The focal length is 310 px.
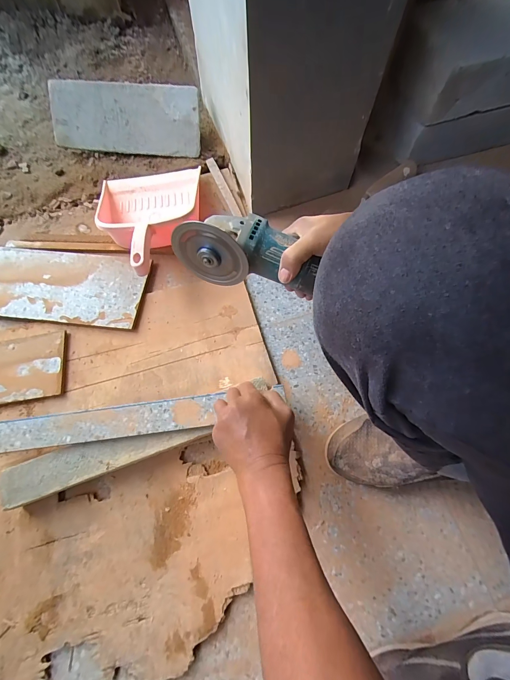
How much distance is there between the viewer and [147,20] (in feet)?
3.037

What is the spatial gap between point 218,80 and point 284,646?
32.40 inches

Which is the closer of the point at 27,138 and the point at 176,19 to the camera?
the point at 27,138

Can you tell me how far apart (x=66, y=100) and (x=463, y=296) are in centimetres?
92.3

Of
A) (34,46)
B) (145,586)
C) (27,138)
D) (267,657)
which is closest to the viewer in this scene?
(267,657)

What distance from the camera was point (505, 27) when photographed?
552 mm

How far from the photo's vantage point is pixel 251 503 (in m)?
0.322

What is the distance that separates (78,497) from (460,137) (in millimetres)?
1012

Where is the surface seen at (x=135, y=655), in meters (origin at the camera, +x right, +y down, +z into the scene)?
(-0.162, 0.426, 0.416)

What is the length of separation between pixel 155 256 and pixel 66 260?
18.2 centimetres

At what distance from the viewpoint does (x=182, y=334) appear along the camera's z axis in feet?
1.909

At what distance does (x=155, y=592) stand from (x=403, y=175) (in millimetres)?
854

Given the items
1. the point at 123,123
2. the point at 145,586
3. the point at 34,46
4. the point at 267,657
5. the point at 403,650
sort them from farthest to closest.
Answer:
the point at 34,46 > the point at 123,123 > the point at 145,586 > the point at 403,650 > the point at 267,657

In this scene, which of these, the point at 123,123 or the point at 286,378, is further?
the point at 123,123

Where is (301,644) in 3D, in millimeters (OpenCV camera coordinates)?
(32, 206, 209)

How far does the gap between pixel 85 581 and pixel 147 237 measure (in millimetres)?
555

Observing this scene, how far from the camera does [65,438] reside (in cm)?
47.4

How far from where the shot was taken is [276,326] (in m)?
0.591

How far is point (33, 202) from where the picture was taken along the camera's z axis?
0.703 m

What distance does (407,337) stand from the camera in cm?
14.2

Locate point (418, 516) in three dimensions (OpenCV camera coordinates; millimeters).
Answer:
(248, 269, 468)

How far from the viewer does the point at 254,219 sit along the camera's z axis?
399 millimetres

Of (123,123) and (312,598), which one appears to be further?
(123,123)
